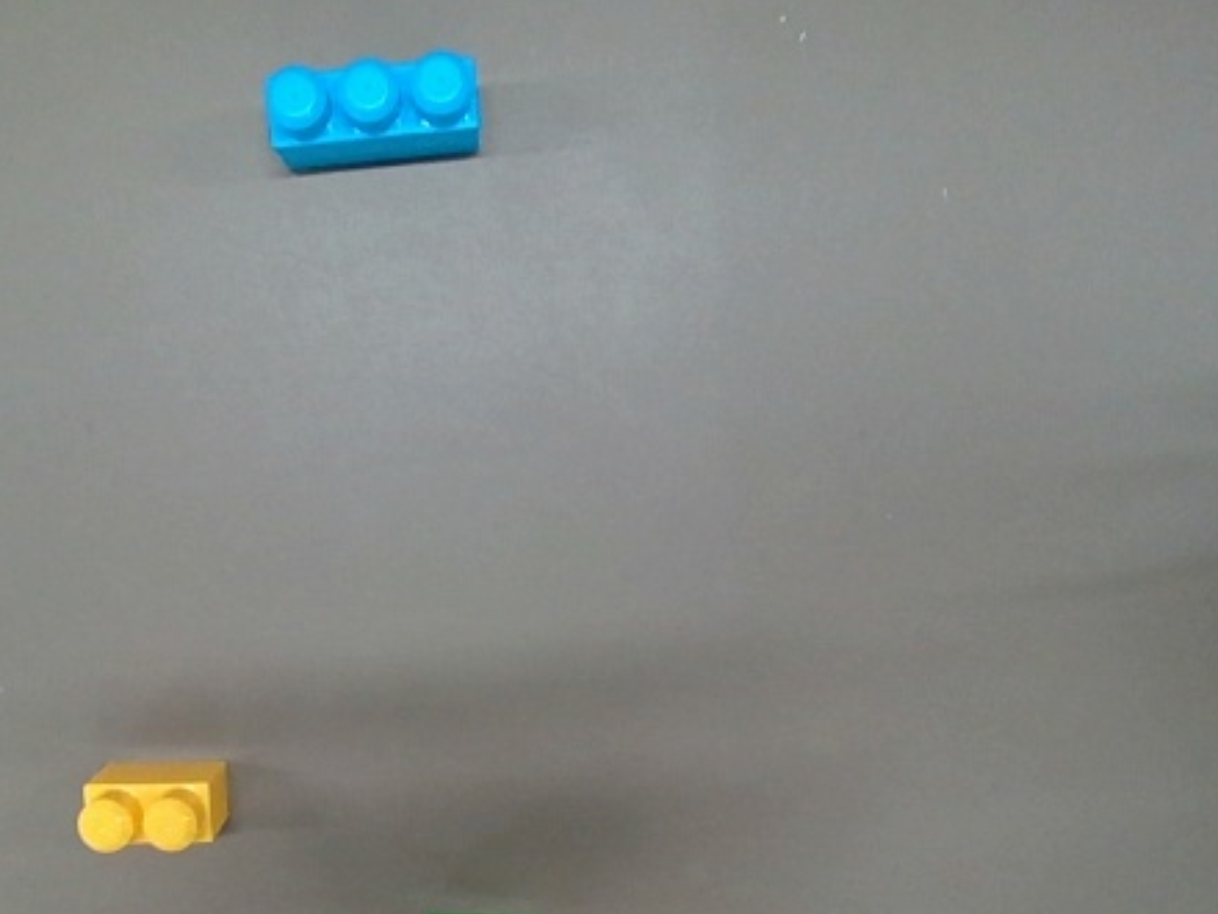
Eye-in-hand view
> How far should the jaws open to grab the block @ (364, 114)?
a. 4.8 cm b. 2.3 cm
a
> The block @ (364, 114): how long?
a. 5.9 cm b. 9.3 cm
b
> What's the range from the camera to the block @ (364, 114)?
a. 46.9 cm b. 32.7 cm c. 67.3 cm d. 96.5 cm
a
